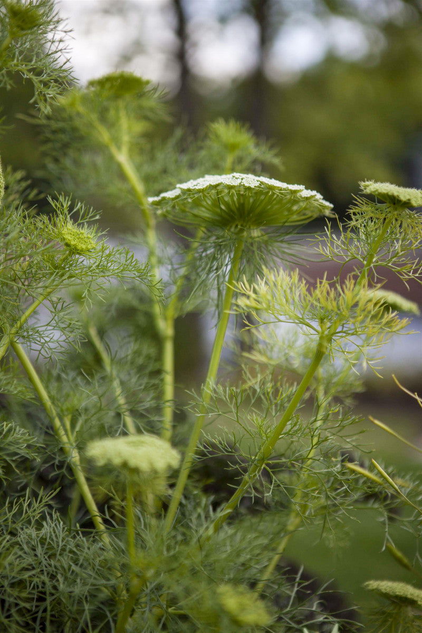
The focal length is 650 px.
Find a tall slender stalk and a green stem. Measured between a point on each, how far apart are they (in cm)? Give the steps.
Tall slender stalk: at (296, 396), depth: about 36.5 cm
Green stem: at (205, 389), depth: about 39.9 cm
Gap in the image plane: about 5.1 cm
Depth gap = 39.9 - 36.5 = 3.4 cm
Distance = sqrt(gap in the image plane^2 + depth gap^2) = sqrt(5.1^2 + 3.4^2) = 6.1 cm
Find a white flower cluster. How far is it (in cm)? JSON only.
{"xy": [239, 183], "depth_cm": 37.6}
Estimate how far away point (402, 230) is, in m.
0.370
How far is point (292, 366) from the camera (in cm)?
51.0
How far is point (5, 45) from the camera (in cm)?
35.8
